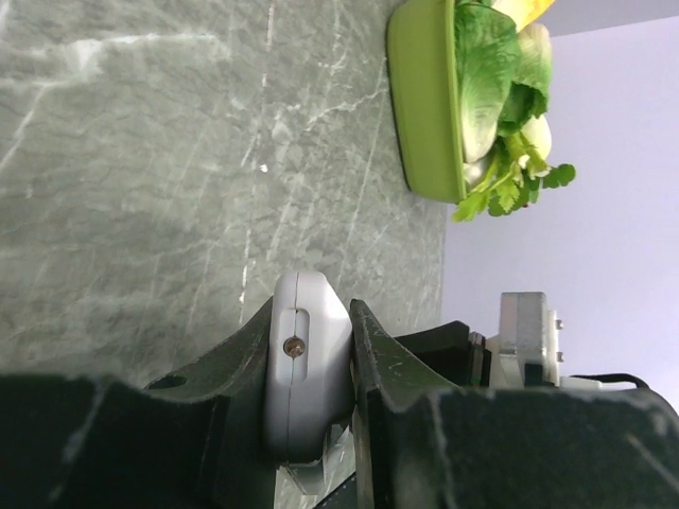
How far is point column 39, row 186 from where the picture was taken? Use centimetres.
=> 14.8 cm
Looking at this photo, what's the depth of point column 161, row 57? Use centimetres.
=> 19.4 cm
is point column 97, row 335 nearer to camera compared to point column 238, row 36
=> yes
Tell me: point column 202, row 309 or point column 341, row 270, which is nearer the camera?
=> point column 202, row 309
